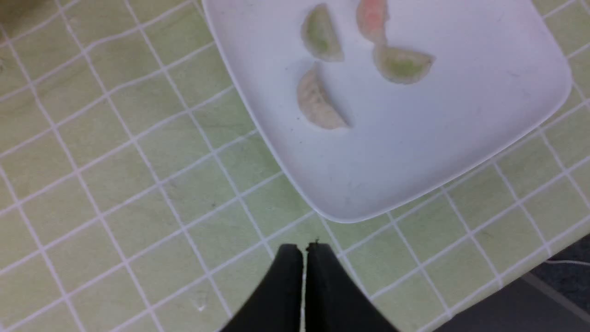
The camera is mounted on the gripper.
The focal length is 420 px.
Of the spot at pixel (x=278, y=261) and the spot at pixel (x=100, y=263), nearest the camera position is the spot at pixel (x=278, y=261).
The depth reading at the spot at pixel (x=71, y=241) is 31.1 cm.
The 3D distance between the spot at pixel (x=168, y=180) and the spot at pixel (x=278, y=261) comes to 23.9 cm.
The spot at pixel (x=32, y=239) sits 31.0 cm from the camera.
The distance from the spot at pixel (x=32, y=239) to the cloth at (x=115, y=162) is 8.2 cm.
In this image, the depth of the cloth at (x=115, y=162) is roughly 32.1 cm.
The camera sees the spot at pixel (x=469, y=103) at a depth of 34.1 cm.
